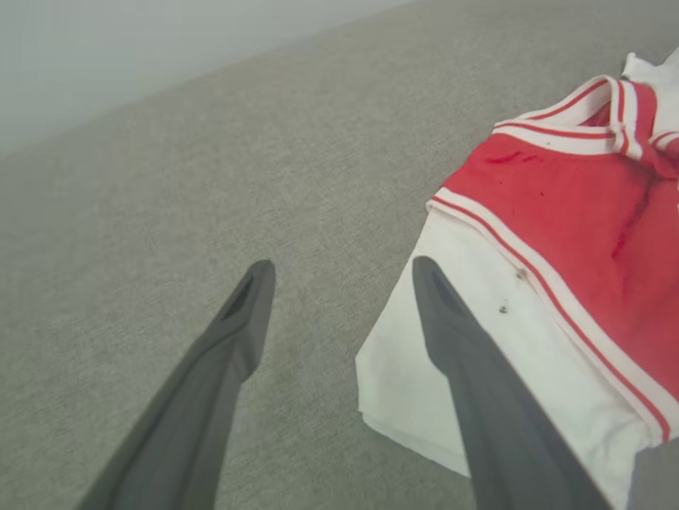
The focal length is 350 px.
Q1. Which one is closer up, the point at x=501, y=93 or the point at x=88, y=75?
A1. point at x=501, y=93

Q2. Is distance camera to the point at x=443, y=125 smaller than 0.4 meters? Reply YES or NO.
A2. YES

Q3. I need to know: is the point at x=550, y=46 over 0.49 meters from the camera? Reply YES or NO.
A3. NO

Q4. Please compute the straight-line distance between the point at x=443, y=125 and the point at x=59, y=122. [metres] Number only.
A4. 0.482

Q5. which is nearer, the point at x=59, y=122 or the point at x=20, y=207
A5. point at x=20, y=207

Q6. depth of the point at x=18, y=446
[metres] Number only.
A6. 0.180

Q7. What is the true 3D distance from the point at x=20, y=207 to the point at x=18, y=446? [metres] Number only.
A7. 0.175

